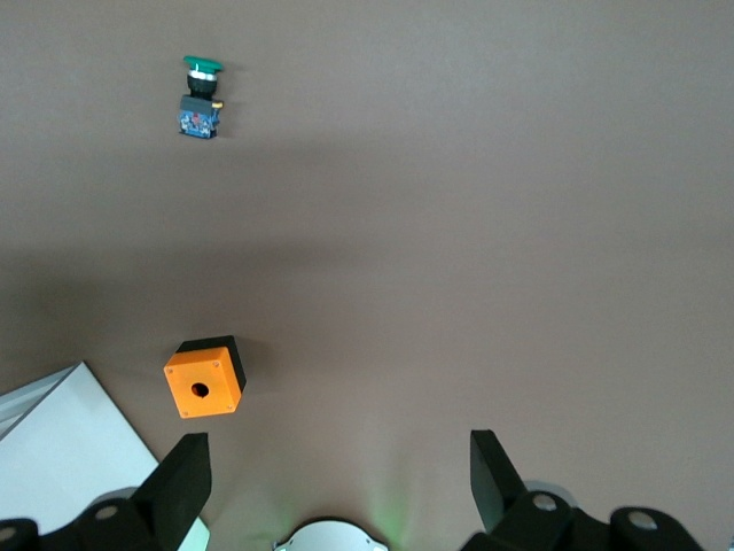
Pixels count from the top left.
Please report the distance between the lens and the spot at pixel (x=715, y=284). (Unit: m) 0.580 metres
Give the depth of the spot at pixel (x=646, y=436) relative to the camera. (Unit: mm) 670 millimetres
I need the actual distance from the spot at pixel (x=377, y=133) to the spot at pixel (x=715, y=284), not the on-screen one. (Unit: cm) 48.5 centimetres
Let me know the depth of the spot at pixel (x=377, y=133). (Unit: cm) 50.6 centimetres
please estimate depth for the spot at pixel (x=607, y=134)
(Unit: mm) 510 millimetres
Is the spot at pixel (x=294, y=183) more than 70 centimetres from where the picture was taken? no
